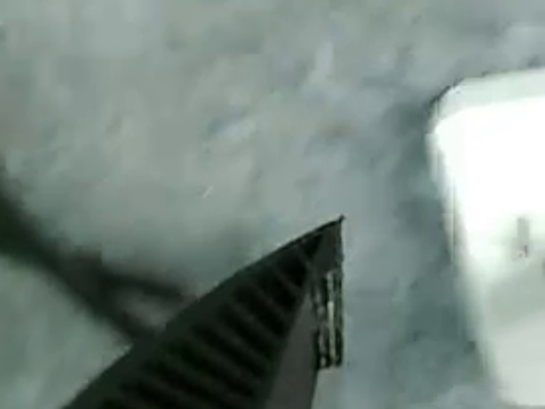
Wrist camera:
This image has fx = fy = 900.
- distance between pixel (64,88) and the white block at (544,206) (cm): 7.9
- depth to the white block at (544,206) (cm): 13.7
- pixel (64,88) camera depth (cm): 15.1
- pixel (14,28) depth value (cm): 14.9
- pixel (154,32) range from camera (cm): 14.3
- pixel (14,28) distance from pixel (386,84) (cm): 6.0
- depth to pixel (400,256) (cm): 14.7
